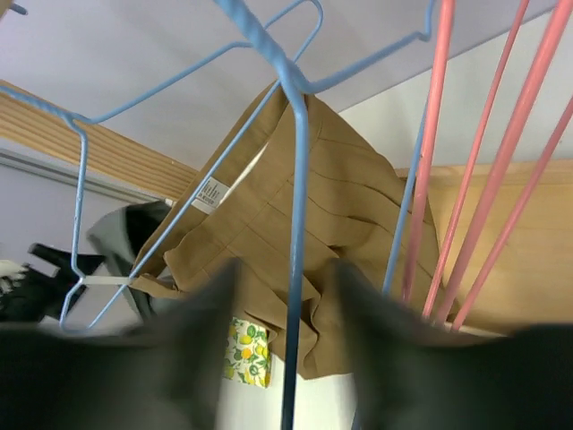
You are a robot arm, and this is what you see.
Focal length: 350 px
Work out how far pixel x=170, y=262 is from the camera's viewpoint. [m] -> Approx. 0.368 m
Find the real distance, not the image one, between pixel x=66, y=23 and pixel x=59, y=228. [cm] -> Approx. 52.6 cm
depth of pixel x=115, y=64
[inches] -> Approx. 22.5 in
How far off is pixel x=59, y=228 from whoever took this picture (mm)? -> Approx. 849 mm
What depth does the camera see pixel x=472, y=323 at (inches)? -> Approx. 18.7 in
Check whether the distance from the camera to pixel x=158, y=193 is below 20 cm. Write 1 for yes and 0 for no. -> 0
